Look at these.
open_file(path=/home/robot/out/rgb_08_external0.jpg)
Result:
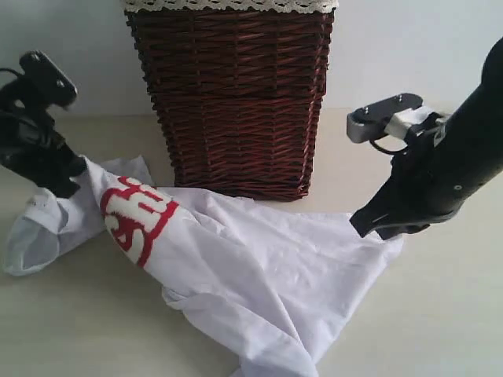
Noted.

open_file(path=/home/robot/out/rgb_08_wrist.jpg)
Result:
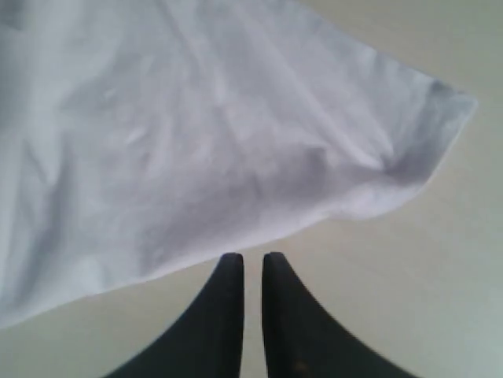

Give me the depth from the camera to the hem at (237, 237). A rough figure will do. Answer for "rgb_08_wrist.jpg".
23 centimeters

